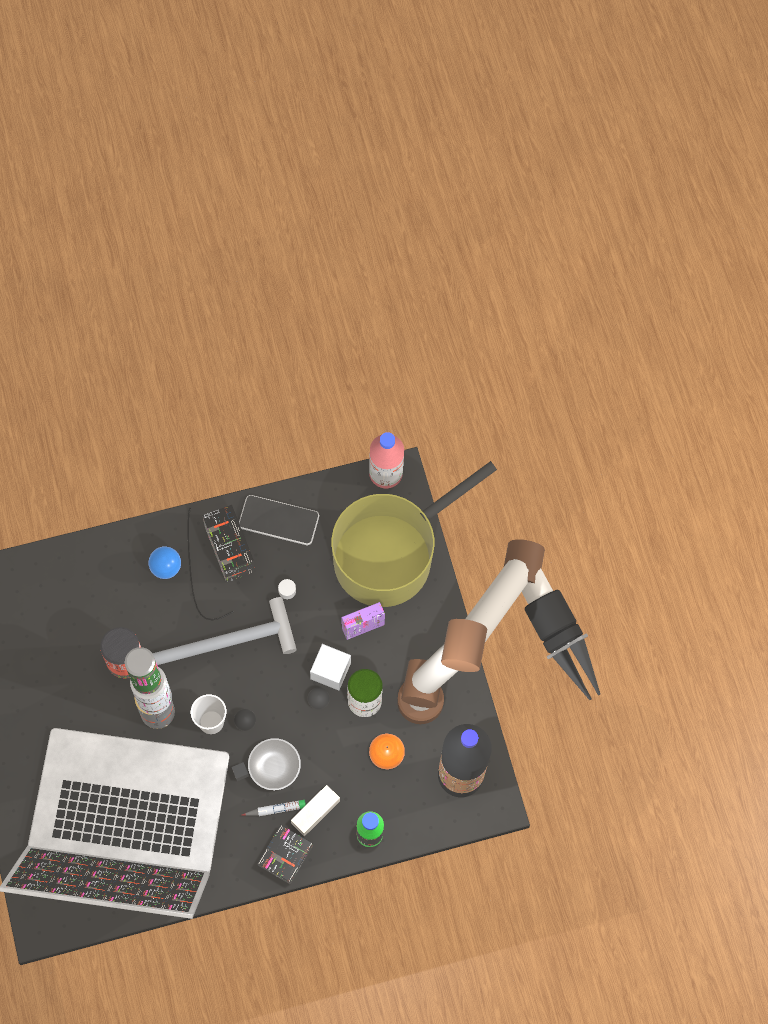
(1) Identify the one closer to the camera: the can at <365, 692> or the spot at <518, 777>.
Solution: The can at <365, 692>.
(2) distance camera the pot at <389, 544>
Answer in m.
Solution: Approximately 3.95 m.
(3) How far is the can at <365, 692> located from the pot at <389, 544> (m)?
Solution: Approximately 0.36 m.
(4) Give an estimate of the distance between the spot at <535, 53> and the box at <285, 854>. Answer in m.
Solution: Approximately 2.53 m.
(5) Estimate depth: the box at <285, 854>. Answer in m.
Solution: Approximately 3.71 m.
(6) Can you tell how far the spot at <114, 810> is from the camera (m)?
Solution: Approximately 3.75 m.
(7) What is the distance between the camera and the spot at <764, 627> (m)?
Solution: Approximately 4.76 m.
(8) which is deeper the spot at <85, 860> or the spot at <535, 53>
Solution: The spot at <535, 53>.
